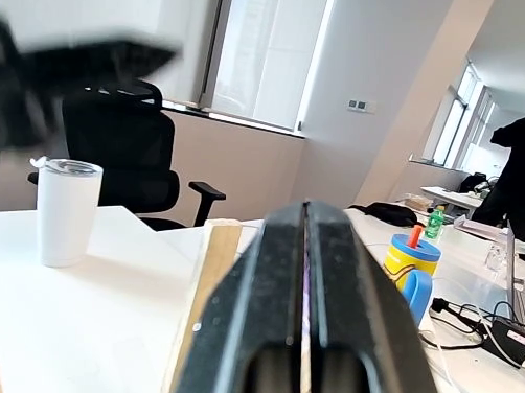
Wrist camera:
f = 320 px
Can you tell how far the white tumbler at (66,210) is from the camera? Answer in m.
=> 0.510
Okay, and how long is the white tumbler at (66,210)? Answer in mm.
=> 182
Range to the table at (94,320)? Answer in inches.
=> 17.8
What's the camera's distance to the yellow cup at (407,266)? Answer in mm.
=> 508
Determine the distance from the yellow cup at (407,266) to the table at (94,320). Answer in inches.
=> 18.6
